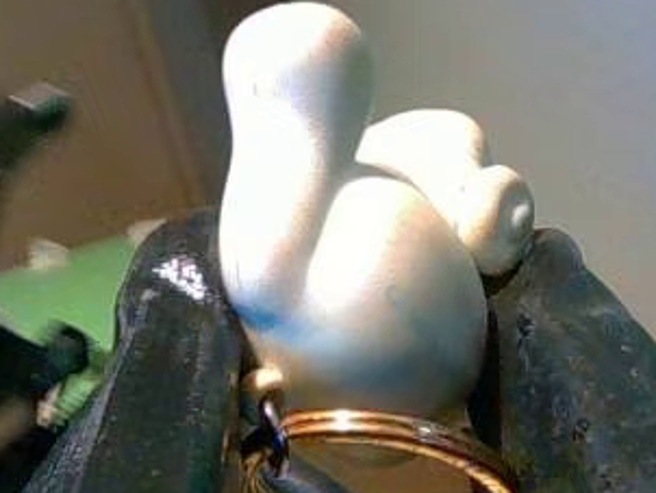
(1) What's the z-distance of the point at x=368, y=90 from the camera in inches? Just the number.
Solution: 3.2
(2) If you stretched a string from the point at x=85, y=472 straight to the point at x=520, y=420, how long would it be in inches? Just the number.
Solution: 1.5
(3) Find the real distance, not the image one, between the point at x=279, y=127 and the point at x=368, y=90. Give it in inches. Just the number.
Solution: 0.4
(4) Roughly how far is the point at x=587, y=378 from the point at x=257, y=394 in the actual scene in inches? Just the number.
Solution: 1.1
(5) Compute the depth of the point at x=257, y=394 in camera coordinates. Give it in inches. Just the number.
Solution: 3.0
